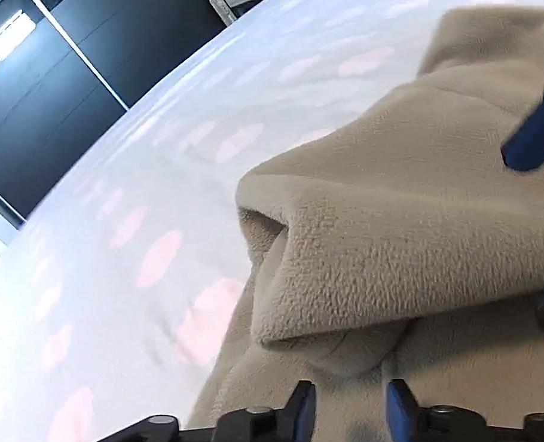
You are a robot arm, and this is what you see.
What is the depth value of the spot at <23, 4> (m)? about 1.724m
How far is the spot at <321, 53> from me, looking through this camera (m)? about 0.599m
Give me the range from the camera to the spot at <303, 119>. [m] about 0.460m
